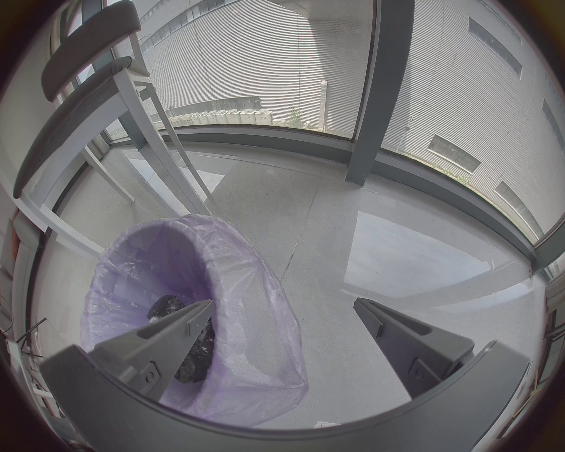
What distance separates point x=338, y=352 from point x=250, y=188?
[a] 50.3 centimetres [b] 26.0 centimetres
-> a
Is point x=338, y=352 nearer the camera than point x=158, y=308 is?
[a] Yes [b] No
-> b
Say how far point x=171, y=149 is from point x=158, y=308.
[a] 192.4 centimetres [b] 65.5 centimetres [c] 134.4 centimetres [d] 93.9 centimetres
-> d
How far away does point x=195, y=310 sit from the point where this was shot?
[a] 7.3 centimetres [b] 3.5 centimetres [c] 15.1 centimetres
-> a
Is point x=227, y=272 set back farther from the camera than point x=250, y=188?
[a] No [b] Yes
-> a
what depth is point x=341, y=280 at
[a] 11.3 centimetres [b] 6.7 centimetres [c] 32.1 centimetres [d] 19.1 centimetres
-> c
distance point x=227, y=272 and point x=195, y=310
[a] 1.7 centimetres [b] 8.7 centimetres [c] 5.1 centimetres [d] 3.0 centimetres
-> c
Tell me how far into the scene point x=171, y=149 sits, measured from the camera.
[a] 39.0 centimetres [b] 71.7 centimetres
-> b
